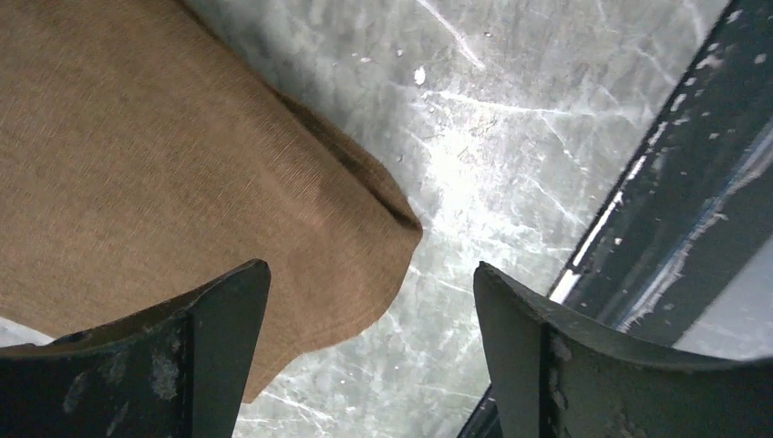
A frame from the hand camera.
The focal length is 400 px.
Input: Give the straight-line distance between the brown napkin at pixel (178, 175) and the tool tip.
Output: 12.8 centimetres.
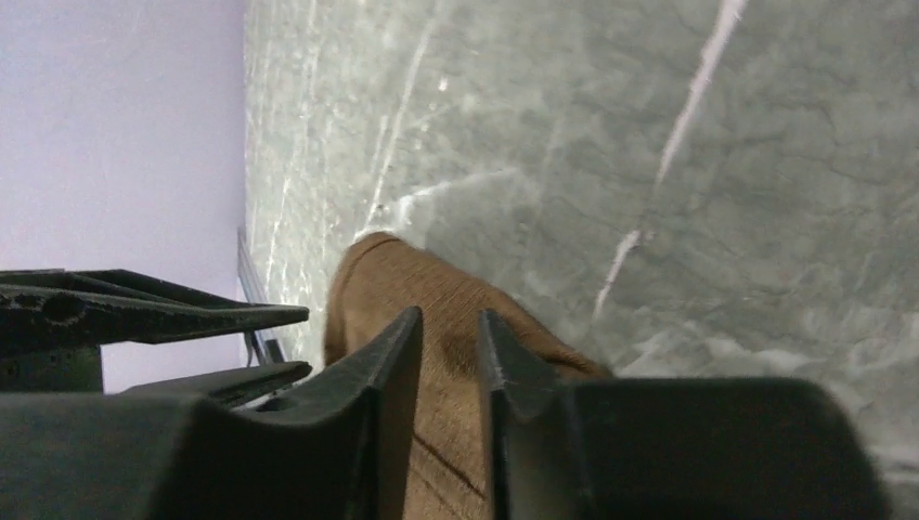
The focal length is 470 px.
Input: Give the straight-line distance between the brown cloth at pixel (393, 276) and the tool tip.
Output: 4.4 centimetres.
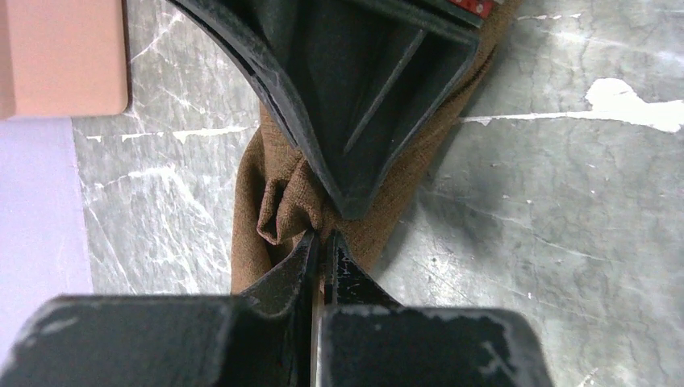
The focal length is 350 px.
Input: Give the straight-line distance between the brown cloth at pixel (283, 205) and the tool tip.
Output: 2.5 centimetres.
